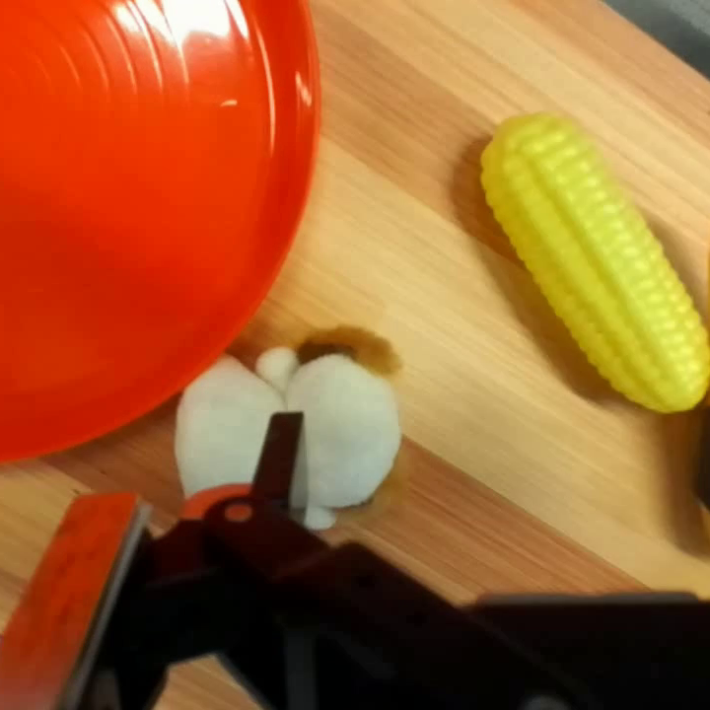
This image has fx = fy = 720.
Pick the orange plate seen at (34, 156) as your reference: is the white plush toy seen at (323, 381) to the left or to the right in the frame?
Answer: right
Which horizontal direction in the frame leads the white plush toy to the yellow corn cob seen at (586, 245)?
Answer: right
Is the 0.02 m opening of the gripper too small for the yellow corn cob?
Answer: yes
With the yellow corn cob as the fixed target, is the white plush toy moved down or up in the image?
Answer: up
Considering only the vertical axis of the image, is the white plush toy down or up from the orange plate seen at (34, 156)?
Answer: down
